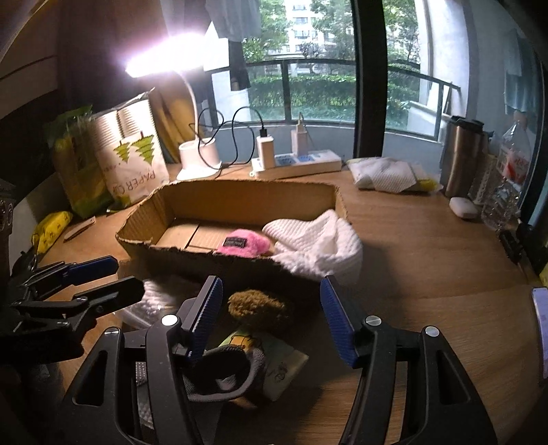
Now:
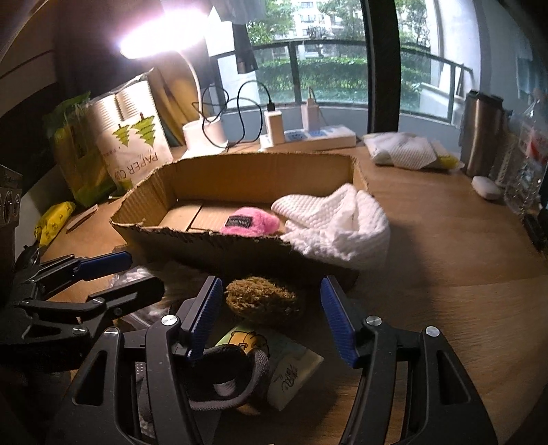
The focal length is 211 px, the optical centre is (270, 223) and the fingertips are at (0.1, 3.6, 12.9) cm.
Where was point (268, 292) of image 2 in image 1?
[263, 302]
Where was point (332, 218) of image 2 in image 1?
[315, 241]
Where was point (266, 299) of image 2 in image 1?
[262, 307]
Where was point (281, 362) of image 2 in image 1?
[274, 359]
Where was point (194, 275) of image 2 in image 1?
[195, 288]
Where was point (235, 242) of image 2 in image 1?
[235, 262]
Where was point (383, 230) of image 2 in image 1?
[356, 253]
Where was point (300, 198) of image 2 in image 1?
[288, 222]
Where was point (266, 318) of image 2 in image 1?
[262, 323]
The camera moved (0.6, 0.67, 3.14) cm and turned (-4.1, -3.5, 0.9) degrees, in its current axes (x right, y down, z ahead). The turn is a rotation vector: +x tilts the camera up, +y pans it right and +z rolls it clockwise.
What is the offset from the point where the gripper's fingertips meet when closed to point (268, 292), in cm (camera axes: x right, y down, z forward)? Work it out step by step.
Same point in image 1: (263, 302)
Lens distortion: small
With the camera's turn undone = (263, 302) rotated by (4.1, 3.5, -0.9) degrees = (277, 285)
Parallax in x = 277 - 268 = 9 px, too small to triangulate
Depth by eye ≈ 11.7 cm
Right of the camera ≈ -0.1 cm
Down from the camera ≈ 4.0 cm
Offset = (right, down, depth) - fingertips = (-0.1, 4.0, 11.7) - (0.1, 3.6, 12.9) = (-0.2, 0.4, -1.2) cm
Between the fingers? yes
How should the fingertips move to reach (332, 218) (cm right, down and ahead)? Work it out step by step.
Same point in image 1: (315, 241)
Lens distortion: small
With the camera's turn undone = (315, 241) rotated by (4.1, 3.5, -0.9) degrees = (329, 225)
Parallax in y = 225 - 218 = 7 px, too small to triangulate
Depth by eye ≈ 19.2 cm
Right of the camera = (x - centre x) * depth / focal length = (332 - 270) * 19.2 / 211 = 5.6 cm
Down from the camera = (y - centre y) * depth / focal length = (218 - 223) * 19.2 / 211 = -0.5 cm
Offset = (right, down, depth) - fingertips = (5.6, -0.5, 19.2) - (0.1, 3.6, 12.9) = (5.5, -4.1, 6.3) cm
Between the fingers? no
